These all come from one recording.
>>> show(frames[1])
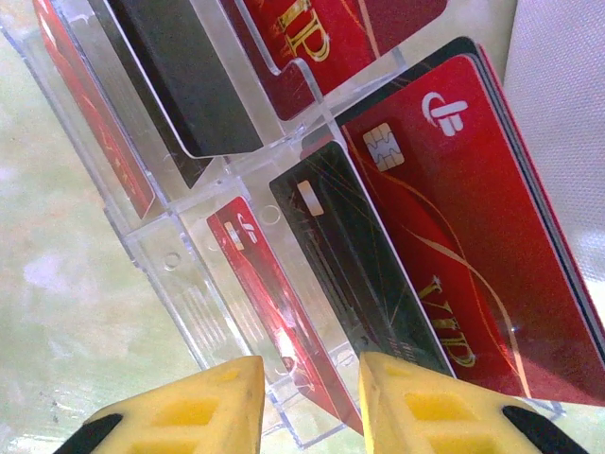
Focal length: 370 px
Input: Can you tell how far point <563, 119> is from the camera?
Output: 15.1 cm
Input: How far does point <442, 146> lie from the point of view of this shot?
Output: 8.3 cm
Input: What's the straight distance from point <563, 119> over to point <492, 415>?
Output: 14.0 cm
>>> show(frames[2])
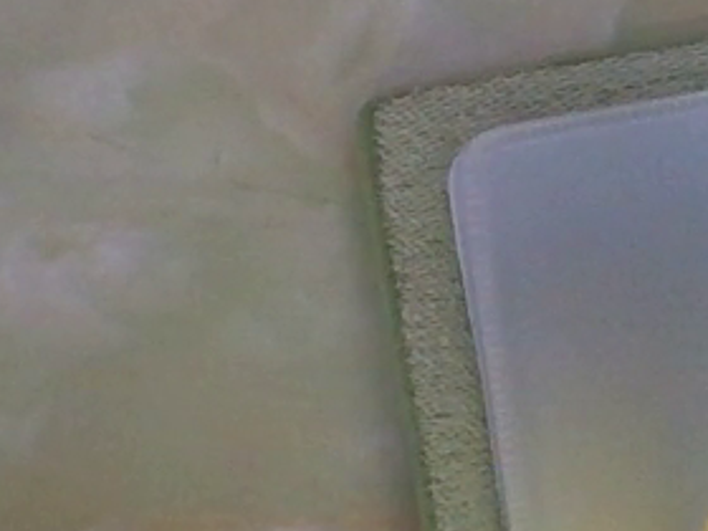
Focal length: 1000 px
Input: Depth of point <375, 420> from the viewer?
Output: 10.2 cm
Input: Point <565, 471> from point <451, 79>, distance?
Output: 4.1 cm
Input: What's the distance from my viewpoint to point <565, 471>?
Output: 10.5 cm
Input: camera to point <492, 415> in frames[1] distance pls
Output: 6.1 cm
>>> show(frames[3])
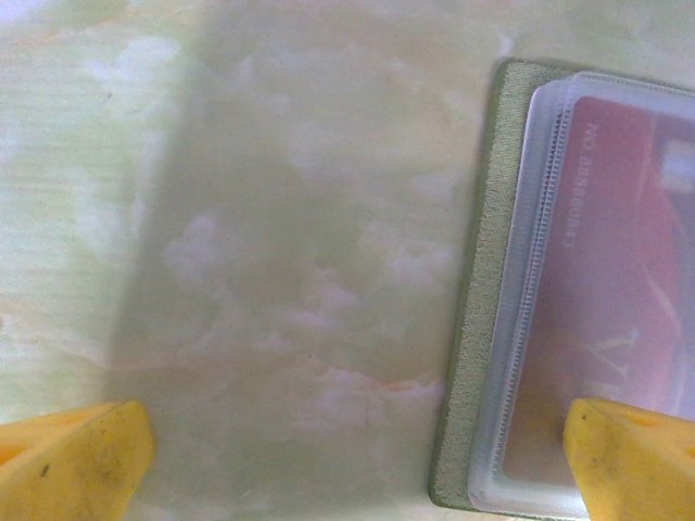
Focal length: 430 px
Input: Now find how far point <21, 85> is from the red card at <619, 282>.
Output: 13.2 cm
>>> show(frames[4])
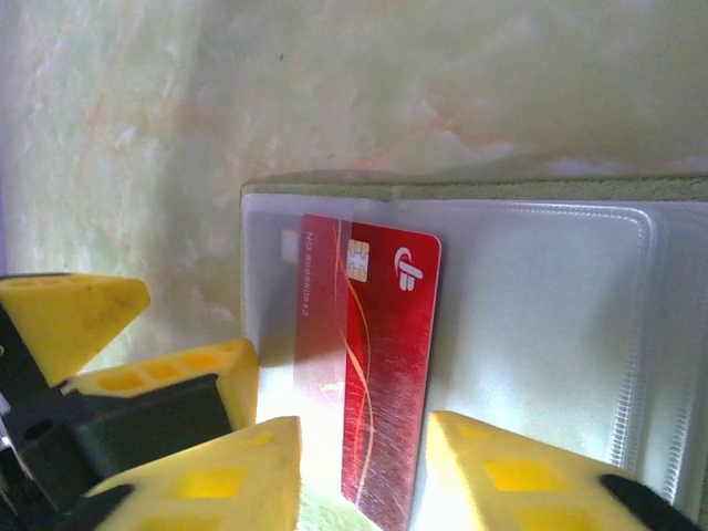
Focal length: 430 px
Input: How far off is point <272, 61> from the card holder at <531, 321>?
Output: 12.6 cm
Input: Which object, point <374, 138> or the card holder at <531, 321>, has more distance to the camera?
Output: point <374, 138>
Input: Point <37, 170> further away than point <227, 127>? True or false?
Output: true
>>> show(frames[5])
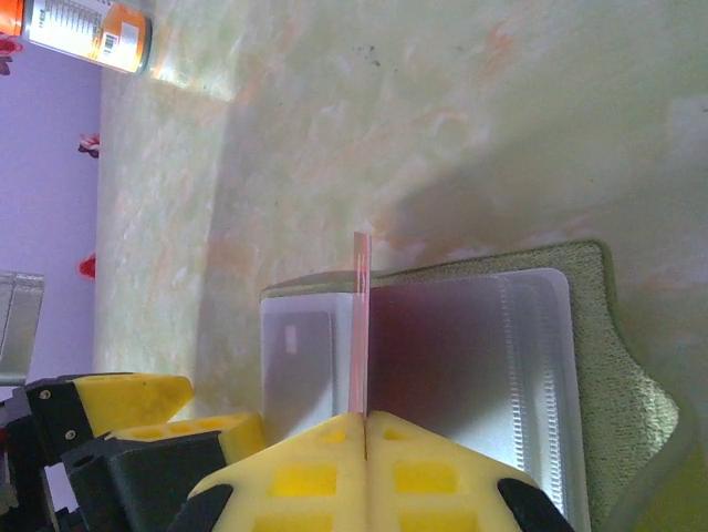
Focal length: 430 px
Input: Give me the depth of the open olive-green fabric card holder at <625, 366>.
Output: 9.1 cm
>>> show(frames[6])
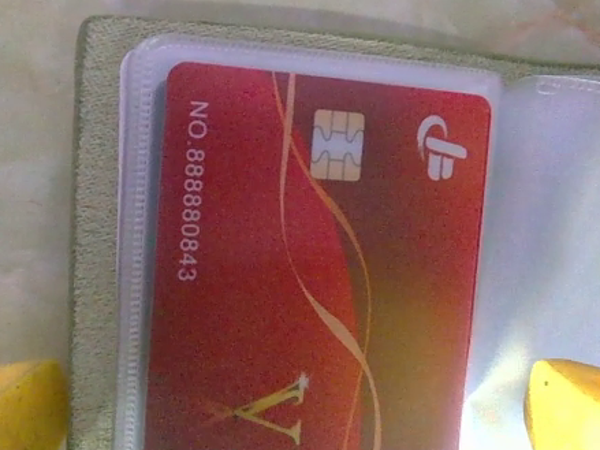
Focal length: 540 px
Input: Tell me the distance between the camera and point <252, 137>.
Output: 8.5 cm
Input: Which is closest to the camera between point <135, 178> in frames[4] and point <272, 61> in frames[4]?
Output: point <272, 61> in frames[4]
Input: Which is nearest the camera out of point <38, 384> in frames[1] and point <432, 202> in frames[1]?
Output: point <432, 202> in frames[1]
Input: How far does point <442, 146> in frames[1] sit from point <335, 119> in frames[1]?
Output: 3.0 cm
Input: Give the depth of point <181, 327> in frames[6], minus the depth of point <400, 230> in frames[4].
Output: -3.8 cm
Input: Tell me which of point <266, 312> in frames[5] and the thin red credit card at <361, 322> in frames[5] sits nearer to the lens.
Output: the thin red credit card at <361, 322> in frames[5]
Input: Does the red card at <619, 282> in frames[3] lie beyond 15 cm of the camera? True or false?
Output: false
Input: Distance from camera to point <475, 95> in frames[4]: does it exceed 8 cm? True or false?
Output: true
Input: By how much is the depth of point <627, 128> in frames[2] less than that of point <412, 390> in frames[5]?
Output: 2.9 cm
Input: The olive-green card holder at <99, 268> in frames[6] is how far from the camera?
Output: 9.1 cm
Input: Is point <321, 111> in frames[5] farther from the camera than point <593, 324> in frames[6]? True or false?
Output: true
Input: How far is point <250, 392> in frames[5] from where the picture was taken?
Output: 21.4 cm
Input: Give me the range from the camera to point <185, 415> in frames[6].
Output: 9.0 cm
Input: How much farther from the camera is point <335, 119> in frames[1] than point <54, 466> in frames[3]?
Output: 3.0 cm
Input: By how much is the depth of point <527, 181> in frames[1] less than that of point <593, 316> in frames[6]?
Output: 3.4 cm
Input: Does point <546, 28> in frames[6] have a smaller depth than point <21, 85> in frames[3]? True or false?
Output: false
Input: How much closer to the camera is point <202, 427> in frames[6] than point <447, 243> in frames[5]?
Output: 3.8 cm
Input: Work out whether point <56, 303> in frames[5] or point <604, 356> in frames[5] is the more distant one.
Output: point <56, 303> in frames[5]
